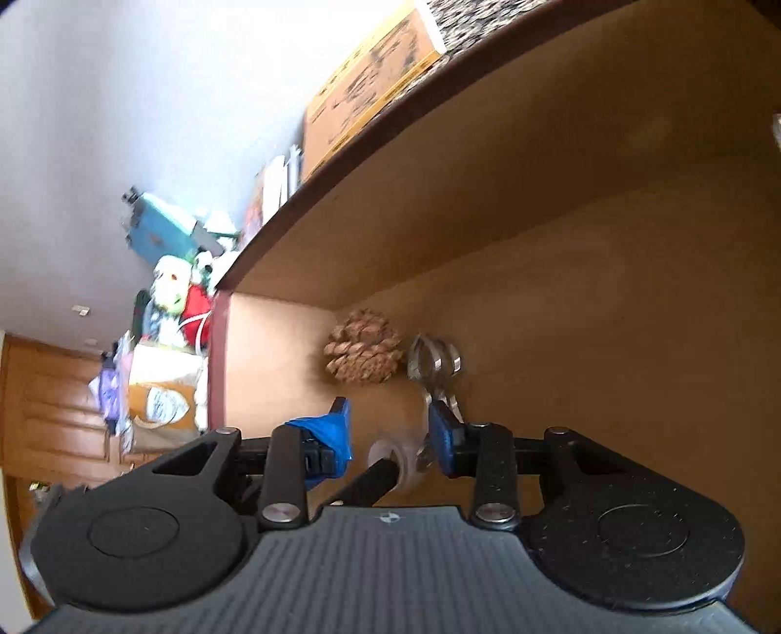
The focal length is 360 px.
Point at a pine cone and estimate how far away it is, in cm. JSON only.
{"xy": [361, 346], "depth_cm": 21.7}
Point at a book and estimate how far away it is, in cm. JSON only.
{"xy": [408, 43], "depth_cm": 31.9}
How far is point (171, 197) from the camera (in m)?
0.664
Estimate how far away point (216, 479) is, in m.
0.063
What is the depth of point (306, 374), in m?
0.278
